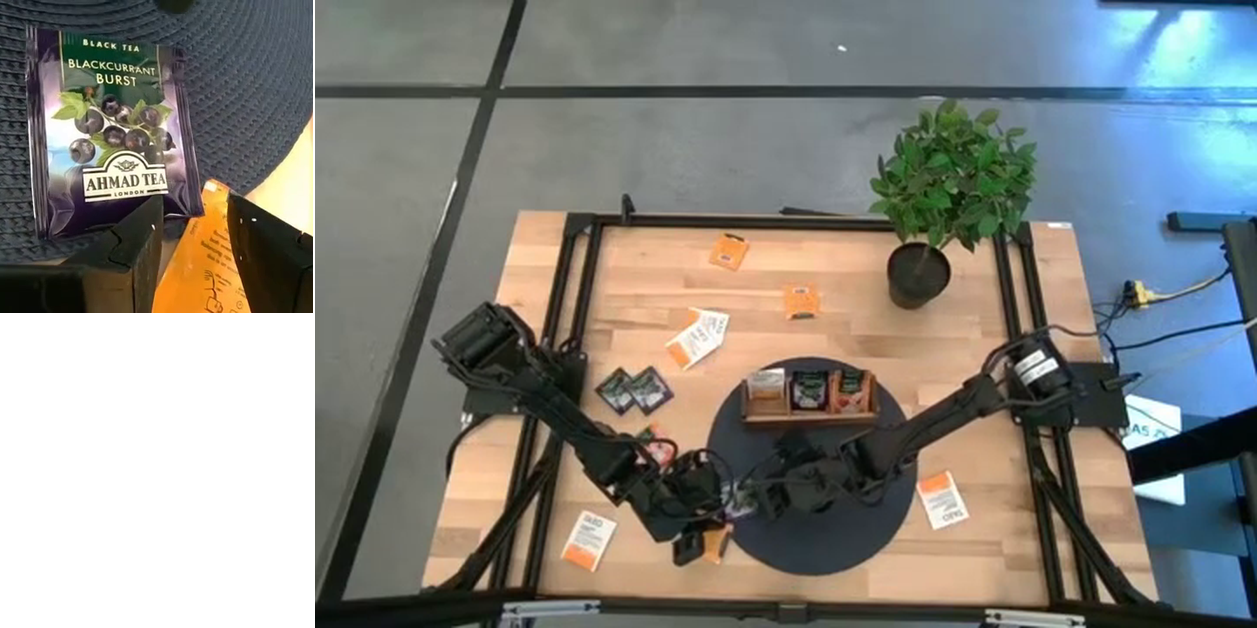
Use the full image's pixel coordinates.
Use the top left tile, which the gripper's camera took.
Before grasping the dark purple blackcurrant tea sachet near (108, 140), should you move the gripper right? nope
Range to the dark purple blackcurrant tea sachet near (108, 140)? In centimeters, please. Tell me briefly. About 11.0 cm from the camera.
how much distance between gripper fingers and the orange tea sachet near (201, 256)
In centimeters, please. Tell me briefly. 2.2 cm, roughly.
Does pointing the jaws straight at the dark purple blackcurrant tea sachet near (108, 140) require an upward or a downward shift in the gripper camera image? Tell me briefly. Shift up, then it points at the dark purple blackcurrant tea sachet near (108, 140).
